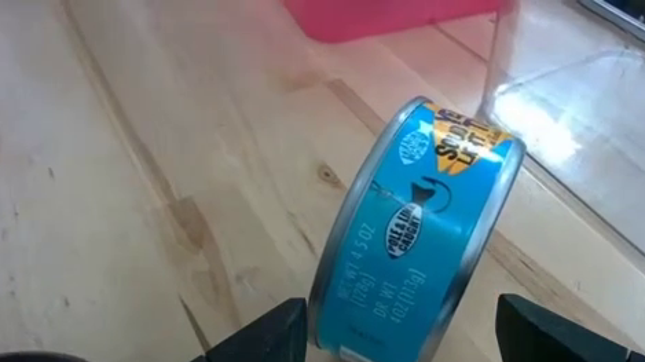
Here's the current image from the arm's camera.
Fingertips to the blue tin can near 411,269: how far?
About 0.014 meters straight-line.
